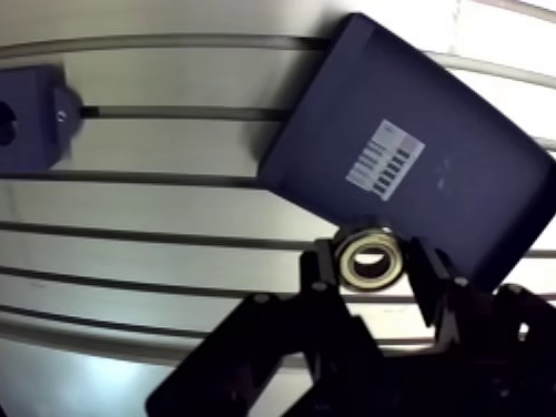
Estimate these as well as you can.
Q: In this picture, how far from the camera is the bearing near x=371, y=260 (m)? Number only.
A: 0.181
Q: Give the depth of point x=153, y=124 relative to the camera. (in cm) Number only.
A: 28.7
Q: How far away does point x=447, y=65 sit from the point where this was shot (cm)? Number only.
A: 27.0
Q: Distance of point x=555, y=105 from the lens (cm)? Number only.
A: 27.0
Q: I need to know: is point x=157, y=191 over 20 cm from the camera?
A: yes
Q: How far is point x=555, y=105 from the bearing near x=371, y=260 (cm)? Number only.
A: 21.9
